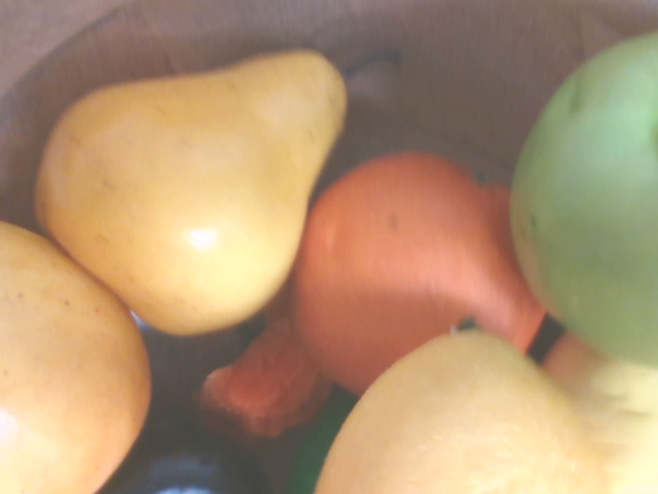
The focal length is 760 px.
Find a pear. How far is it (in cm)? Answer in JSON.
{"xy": [191, 185], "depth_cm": 19.0}
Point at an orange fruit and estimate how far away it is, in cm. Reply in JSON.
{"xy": [404, 262], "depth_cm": 20.3}
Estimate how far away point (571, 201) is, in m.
0.180
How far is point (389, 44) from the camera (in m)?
0.234
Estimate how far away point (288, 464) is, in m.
0.243
